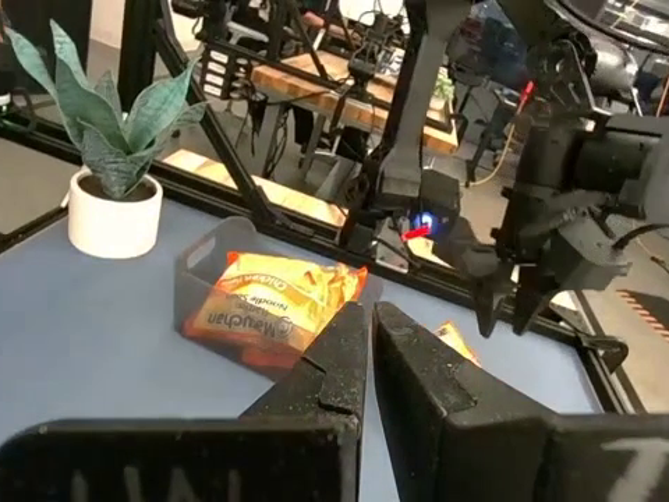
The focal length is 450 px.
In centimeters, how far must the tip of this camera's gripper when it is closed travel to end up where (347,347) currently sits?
3.1

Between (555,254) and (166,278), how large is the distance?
405mm

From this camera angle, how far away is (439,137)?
1.638 m

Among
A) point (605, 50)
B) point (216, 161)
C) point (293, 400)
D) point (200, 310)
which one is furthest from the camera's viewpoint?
point (216, 161)

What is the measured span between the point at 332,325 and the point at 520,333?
16.77 inches

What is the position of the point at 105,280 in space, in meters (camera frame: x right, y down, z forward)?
(-0.246, 0.032, 0.484)

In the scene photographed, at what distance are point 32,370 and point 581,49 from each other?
514mm

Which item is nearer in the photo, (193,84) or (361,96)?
(193,84)

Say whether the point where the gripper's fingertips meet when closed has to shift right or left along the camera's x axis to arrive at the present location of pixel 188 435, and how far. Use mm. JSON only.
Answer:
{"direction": "left", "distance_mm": 22}

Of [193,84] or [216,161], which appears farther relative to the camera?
[216,161]

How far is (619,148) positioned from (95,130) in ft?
1.464

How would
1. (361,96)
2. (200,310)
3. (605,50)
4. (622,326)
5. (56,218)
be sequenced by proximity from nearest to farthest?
(605,50)
(200,310)
(56,218)
(361,96)
(622,326)

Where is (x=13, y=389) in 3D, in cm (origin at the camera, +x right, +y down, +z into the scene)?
(-25.1, 10.9, 35.1)

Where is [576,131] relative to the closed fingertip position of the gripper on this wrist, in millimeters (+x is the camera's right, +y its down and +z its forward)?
(183, -114, 251)

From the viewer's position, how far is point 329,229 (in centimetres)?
71.1

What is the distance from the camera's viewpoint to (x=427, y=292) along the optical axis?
0.675 m

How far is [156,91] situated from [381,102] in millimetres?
1246

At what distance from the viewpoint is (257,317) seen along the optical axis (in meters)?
0.410

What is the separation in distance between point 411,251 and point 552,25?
0.401m

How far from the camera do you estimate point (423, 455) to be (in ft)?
0.218

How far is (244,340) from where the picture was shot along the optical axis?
42.9cm

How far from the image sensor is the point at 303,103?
66.59 inches

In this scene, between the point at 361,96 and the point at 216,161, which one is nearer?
the point at 216,161

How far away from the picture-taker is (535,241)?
1.287 feet

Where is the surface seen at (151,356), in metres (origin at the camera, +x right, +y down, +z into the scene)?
(-0.171, 0.098, 0.421)

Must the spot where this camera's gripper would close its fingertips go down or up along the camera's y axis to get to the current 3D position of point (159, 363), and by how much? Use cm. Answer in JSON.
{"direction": "down", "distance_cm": 8.4}

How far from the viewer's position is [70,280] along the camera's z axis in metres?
0.468
